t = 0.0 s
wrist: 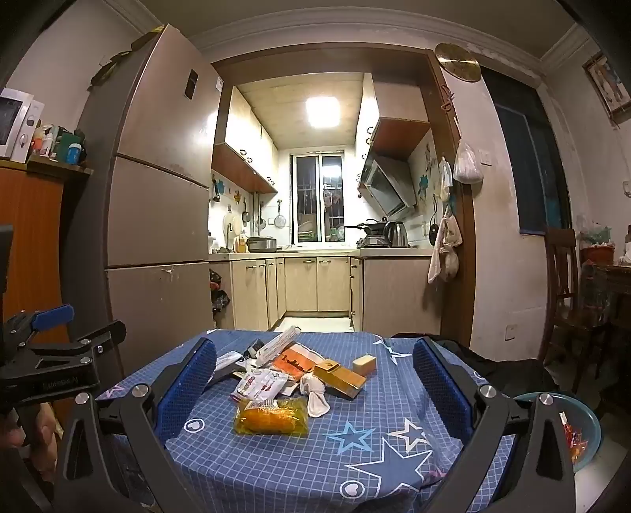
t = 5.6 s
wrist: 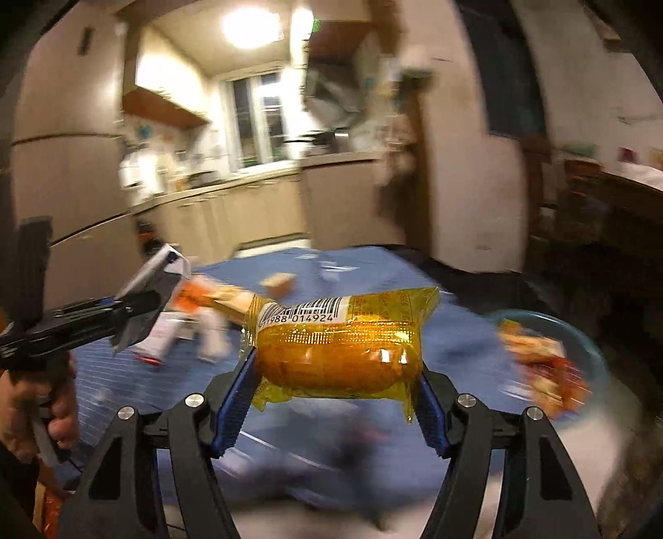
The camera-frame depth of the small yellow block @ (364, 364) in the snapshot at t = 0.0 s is 47.2cm.
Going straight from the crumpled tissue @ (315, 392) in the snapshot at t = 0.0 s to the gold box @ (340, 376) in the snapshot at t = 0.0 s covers 5.4cm.
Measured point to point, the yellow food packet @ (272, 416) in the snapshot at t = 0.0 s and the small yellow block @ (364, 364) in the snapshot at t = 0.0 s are 23.9cm apart.
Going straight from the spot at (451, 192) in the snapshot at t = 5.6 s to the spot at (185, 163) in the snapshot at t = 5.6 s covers 290.7cm.
